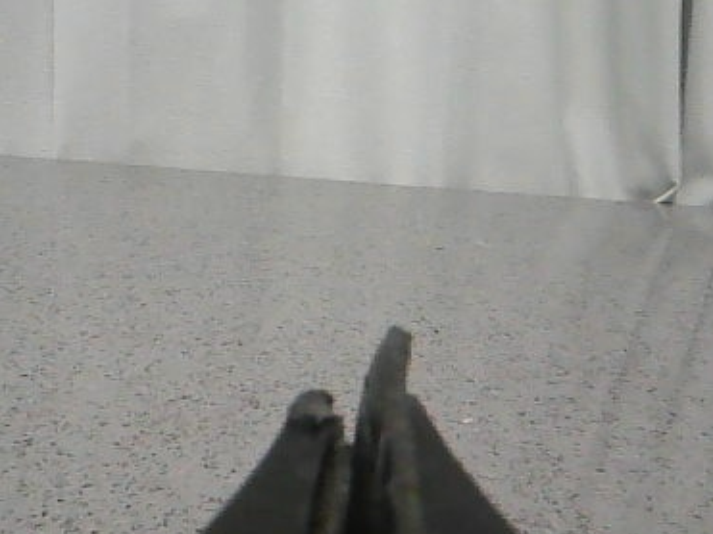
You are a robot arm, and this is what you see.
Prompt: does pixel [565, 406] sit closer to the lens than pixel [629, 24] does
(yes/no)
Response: yes

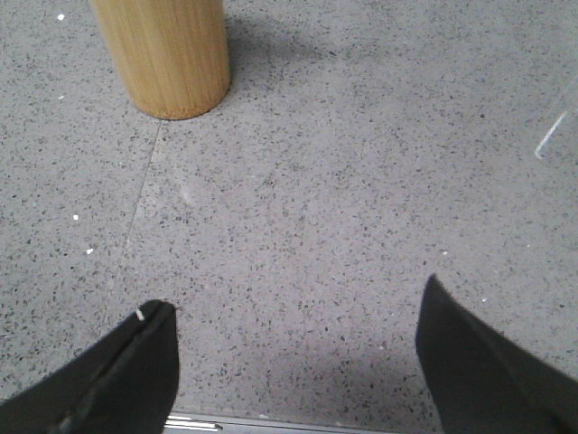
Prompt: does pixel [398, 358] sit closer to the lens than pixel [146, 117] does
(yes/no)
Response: yes

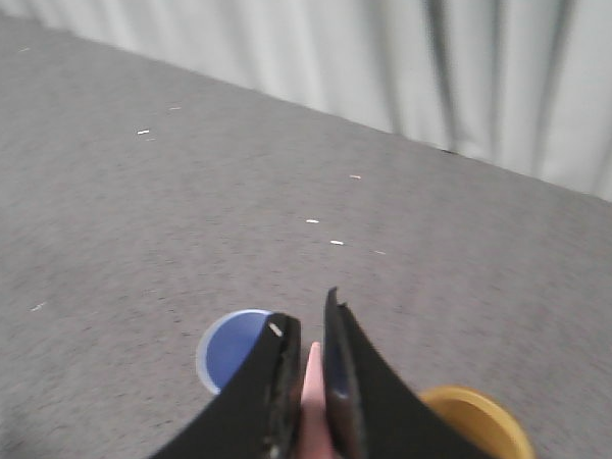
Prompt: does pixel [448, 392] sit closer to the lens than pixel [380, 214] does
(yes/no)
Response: yes

